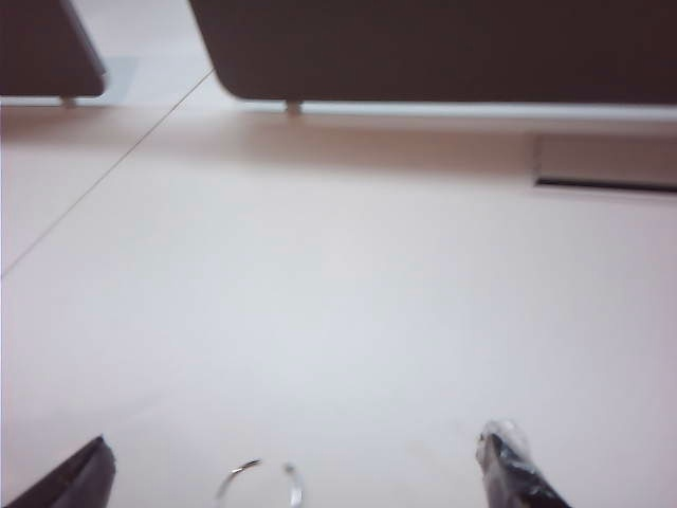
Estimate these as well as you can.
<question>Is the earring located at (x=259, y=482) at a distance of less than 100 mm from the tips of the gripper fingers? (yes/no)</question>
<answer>no</answer>
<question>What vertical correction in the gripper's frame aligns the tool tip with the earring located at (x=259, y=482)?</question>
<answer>down by 212 mm</answer>
